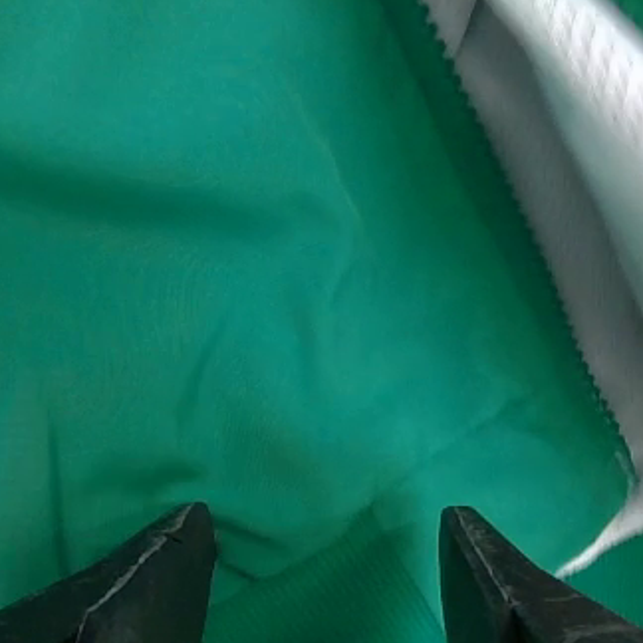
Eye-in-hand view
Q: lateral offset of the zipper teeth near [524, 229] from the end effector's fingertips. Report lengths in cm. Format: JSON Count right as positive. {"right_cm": 4.2}
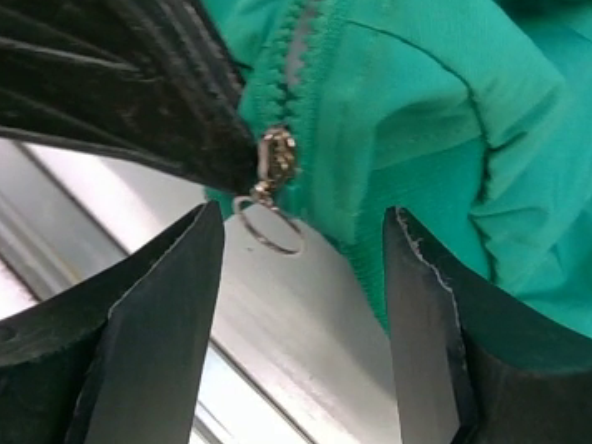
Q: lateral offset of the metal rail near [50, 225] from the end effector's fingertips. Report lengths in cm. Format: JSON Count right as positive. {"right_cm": -11.8}
